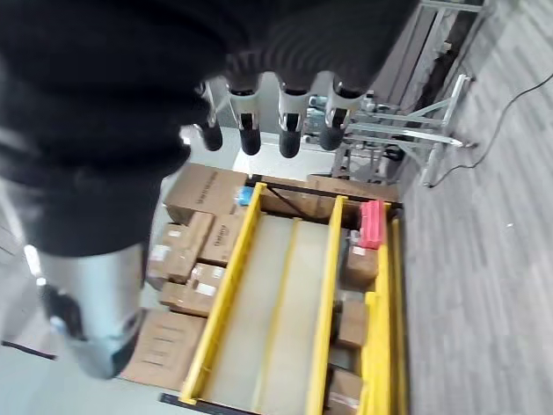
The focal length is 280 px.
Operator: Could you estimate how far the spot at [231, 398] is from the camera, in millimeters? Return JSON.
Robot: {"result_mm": 1667}
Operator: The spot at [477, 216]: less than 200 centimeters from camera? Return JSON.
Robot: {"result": true}
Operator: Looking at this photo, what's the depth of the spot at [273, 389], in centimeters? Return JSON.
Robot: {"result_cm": 173.6}
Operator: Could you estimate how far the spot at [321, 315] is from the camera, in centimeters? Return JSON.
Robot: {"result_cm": 178.7}
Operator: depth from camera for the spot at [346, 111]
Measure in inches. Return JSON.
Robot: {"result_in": 5.9}
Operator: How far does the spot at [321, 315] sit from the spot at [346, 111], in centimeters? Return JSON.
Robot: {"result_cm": 181.6}
